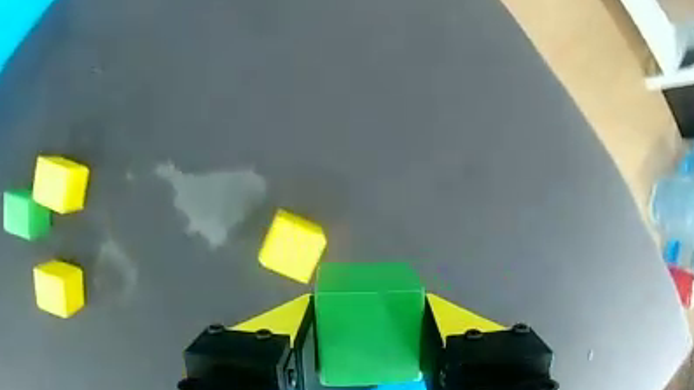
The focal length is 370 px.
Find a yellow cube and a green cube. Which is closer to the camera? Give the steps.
Yellow cube: pixel (294, 243), depth ≈ 20.2 cm
Green cube: pixel (367, 305), depth ≈ 9.7 cm
Depths: 9.7 < 20.2
Answer: green cube
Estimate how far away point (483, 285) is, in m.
0.257
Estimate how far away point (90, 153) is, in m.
0.200
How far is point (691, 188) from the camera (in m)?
1.078
